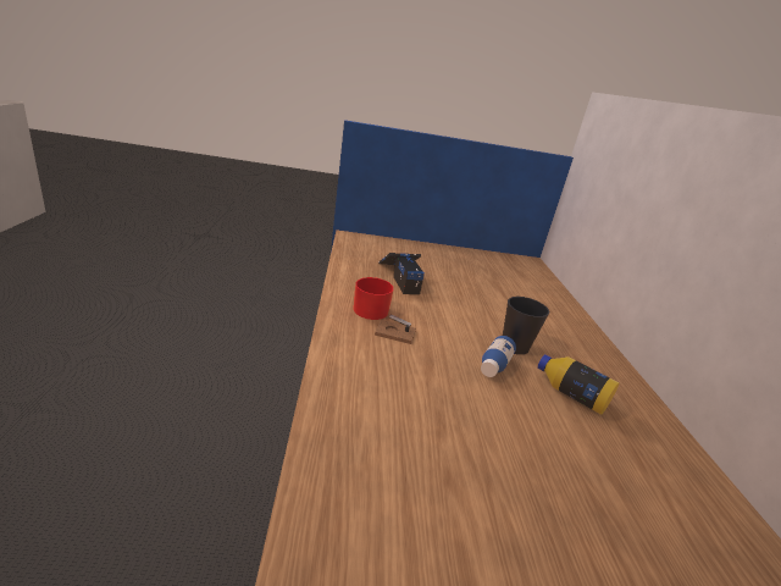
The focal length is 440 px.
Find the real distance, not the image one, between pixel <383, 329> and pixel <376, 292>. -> 0.12 m.
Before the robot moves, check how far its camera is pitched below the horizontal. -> 27°.
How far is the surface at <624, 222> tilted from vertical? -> 0°.
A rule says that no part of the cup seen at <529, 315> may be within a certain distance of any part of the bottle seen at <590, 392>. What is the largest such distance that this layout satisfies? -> 0.05 m.
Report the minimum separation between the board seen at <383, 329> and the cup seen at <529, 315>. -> 0.18 m.
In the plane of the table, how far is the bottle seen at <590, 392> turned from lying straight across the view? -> 43°.
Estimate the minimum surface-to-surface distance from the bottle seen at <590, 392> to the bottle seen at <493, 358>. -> 0.05 m.
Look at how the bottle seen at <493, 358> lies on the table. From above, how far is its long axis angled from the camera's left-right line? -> 60°.
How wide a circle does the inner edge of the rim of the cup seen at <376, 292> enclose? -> 0.08 m.
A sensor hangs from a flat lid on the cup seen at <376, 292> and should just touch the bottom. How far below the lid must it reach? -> 0.06 m.
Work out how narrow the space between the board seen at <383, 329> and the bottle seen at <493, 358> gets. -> 0.14 m.
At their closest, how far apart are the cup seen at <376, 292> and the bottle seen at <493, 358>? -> 0.23 m.
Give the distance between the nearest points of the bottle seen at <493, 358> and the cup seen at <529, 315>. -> 0.02 m.
